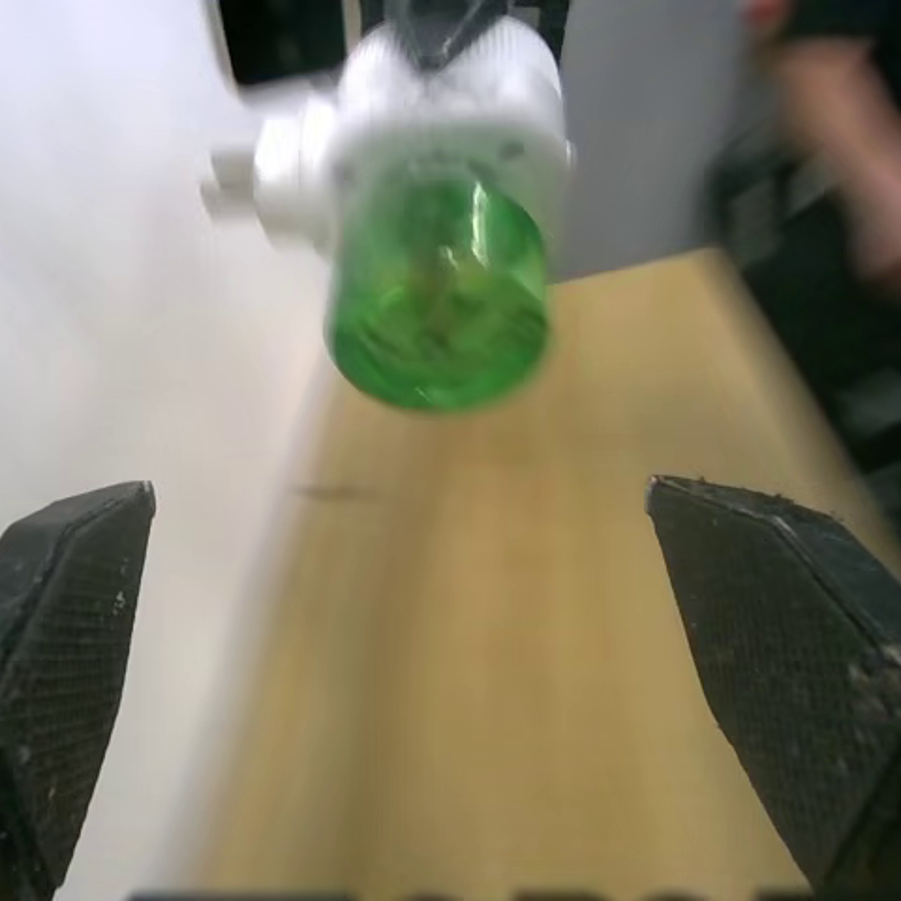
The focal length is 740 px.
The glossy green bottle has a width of four centimetres.
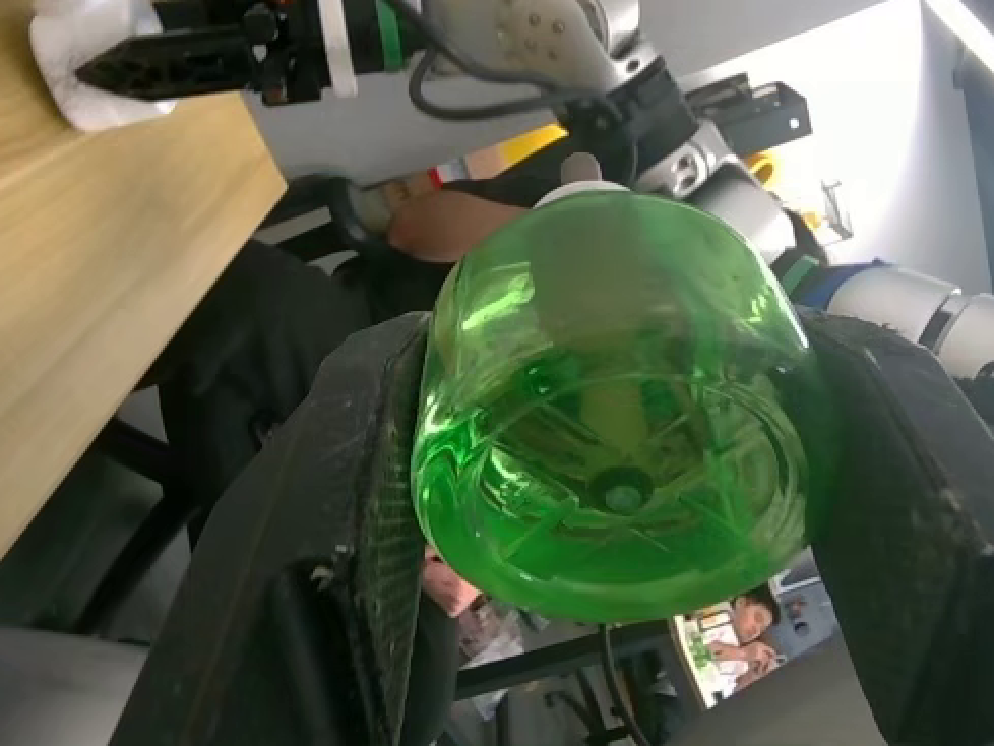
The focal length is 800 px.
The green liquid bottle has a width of four centimetres.
